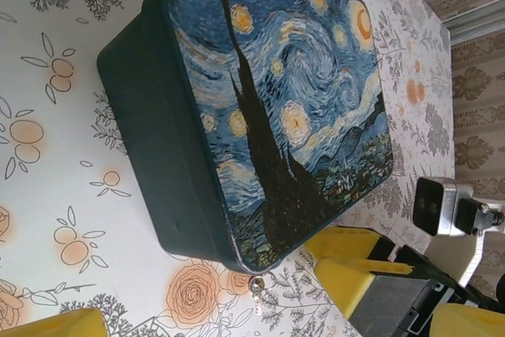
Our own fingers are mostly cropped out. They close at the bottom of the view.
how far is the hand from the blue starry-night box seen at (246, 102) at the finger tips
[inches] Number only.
3.7

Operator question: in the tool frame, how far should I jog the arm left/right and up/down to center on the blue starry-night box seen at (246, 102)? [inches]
0.3 left, 1.9 up

